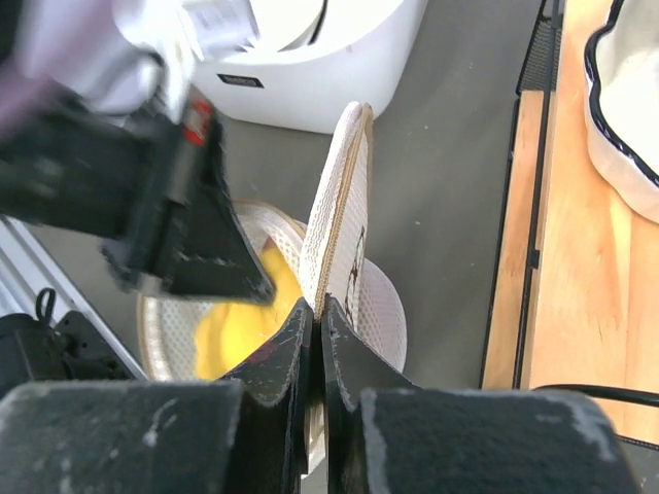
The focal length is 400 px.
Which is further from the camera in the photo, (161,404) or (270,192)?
(270,192)

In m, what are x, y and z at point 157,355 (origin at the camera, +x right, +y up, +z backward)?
(-0.111, -0.068, -0.259)

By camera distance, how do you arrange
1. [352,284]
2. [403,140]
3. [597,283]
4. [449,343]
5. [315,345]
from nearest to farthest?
[315,345]
[352,284]
[597,283]
[449,343]
[403,140]

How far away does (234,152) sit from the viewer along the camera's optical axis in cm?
47.2

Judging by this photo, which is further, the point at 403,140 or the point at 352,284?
the point at 403,140

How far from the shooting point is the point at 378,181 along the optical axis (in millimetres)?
411

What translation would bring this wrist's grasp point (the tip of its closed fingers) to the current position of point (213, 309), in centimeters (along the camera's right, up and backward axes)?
(-7.2, -1.8, -11.5)

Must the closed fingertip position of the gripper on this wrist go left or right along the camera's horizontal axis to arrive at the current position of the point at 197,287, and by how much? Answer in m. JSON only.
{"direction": "left", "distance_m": 0.069}

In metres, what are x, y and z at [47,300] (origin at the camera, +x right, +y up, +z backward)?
(-0.328, -0.058, -0.464)

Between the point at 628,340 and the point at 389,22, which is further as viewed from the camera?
the point at 389,22

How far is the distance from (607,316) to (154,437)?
0.649 feet

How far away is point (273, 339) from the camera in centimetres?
10.3

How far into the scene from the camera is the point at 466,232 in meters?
0.372

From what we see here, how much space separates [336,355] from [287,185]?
36.2 cm

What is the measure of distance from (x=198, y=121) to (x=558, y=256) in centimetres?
18.2

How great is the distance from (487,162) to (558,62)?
0.164 metres

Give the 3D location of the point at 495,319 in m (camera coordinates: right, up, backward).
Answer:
(0.137, -0.057, -0.330)

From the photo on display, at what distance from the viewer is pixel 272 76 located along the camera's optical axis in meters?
0.339

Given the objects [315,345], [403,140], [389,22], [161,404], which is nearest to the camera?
[161,404]

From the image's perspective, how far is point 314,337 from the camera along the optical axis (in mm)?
108

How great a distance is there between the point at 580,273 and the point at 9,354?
381 millimetres

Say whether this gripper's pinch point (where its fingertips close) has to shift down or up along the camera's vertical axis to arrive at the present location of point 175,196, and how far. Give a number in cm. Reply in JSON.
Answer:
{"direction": "up", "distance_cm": 4.6}

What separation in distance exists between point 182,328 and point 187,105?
0.486 feet

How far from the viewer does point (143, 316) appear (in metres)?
0.261

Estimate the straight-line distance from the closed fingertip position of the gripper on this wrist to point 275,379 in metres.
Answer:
0.072

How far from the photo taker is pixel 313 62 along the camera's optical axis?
0.303 m

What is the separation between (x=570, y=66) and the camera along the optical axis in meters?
0.218
